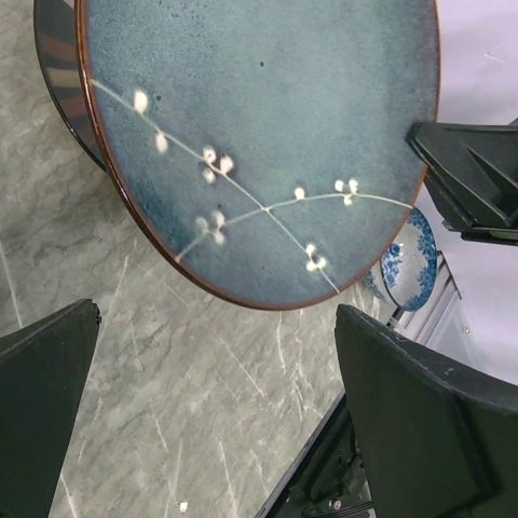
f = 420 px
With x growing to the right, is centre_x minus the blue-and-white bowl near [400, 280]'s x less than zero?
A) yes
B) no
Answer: A
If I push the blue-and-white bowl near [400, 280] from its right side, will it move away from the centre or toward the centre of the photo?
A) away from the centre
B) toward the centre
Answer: B
